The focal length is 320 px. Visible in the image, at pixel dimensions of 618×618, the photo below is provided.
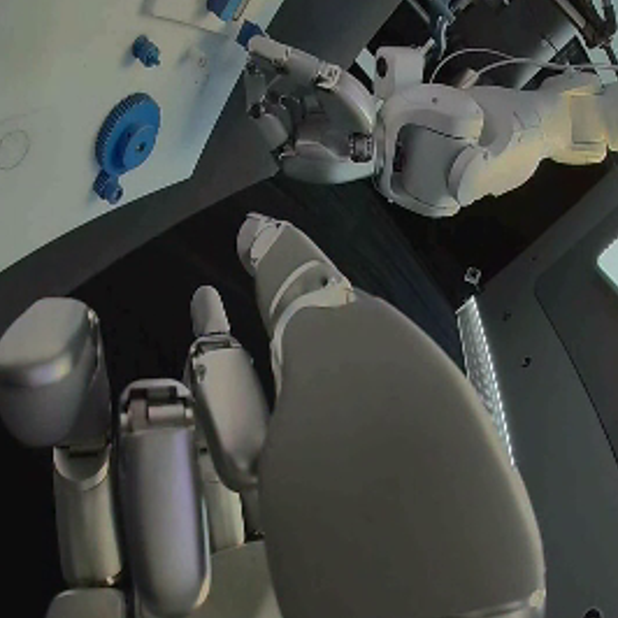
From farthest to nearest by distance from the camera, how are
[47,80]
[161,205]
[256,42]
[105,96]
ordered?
[161,205] > [256,42] > [105,96] > [47,80]

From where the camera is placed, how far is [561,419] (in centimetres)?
142.4

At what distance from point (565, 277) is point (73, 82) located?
283.4cm

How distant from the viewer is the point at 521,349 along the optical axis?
6.682 feet

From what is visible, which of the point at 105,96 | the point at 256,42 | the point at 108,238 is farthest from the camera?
the point at 108,238

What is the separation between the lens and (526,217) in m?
2.586

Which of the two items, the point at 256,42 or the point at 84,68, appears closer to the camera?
the point at 84,68

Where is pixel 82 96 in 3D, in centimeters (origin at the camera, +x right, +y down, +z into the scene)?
(-15.0, -12.1, 16.3)

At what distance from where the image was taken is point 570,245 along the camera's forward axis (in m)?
2.121

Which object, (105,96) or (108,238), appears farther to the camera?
(108,238)

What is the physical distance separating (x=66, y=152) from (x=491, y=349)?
2.760 meters

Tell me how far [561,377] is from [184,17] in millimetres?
2230

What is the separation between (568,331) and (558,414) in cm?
54.9

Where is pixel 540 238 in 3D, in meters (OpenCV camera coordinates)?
(2.228, -0.602, 2.568)

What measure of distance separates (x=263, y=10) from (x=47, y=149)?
0.224 meters

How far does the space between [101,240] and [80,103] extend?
180mm

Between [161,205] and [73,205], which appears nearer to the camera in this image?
[73,205]

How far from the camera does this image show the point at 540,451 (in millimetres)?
1431

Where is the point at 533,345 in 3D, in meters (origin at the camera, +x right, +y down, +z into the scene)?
(1.636, 0.168, 1.957)

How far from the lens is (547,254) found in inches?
92.34

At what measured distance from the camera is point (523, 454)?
4.982ft

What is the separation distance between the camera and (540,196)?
2.456m

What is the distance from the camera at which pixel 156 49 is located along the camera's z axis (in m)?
0.181
